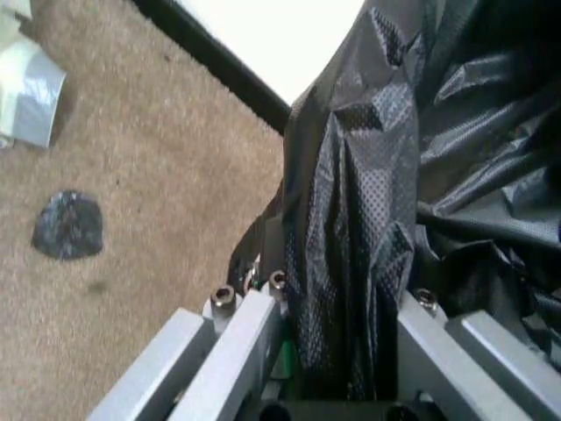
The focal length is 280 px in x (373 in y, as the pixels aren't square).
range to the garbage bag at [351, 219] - 3.1 in.
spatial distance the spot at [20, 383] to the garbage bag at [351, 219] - 13.4 in.
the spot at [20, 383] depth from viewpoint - 10.3 in.
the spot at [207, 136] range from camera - 17.9 in.
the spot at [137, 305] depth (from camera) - 13.3 in.
